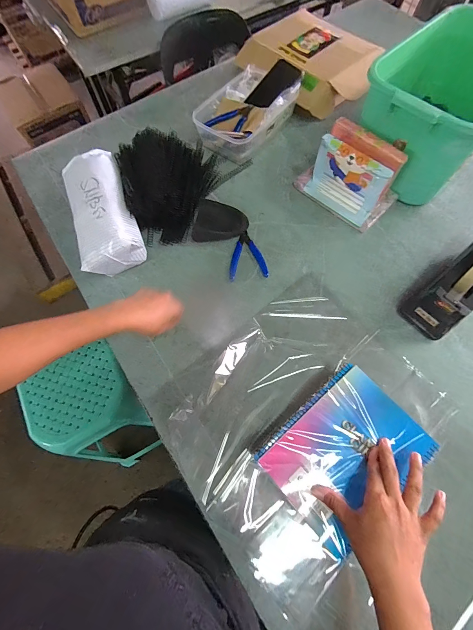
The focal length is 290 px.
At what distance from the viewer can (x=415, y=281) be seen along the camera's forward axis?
1.794 ft

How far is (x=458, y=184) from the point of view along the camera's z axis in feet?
2.134

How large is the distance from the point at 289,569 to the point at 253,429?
0.186 m

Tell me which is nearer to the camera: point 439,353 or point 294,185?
point 439,353

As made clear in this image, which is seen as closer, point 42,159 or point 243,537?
point 243,537

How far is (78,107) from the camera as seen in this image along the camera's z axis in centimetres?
167.9

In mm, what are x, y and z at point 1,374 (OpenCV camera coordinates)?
(-250, 63, 309)

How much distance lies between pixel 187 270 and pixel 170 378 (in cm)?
21.6

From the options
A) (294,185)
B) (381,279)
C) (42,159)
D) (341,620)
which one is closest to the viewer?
(341,620)

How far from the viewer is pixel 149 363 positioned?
0.512m

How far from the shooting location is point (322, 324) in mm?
527

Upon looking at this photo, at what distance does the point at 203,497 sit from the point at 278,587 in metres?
0.151

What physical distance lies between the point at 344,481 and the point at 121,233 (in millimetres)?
525

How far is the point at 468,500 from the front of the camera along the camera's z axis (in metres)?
0.422

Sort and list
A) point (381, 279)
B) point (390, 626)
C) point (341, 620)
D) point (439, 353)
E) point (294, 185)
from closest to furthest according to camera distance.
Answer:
point (390, 626)
point (341, 620)
point (439, 353)
point (381, 279)
point (294, 185)

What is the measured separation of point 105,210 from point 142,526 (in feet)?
1.693

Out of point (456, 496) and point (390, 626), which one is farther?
point (456, 496)

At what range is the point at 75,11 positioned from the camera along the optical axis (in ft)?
3.861

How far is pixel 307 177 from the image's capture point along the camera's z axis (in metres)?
0.637

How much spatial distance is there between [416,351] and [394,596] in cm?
34.1

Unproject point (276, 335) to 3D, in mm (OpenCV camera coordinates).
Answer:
(72, 38, 523)

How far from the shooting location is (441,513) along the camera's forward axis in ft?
1.084

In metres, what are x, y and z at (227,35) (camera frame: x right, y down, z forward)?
(-0.039, -1.192, 1.239)
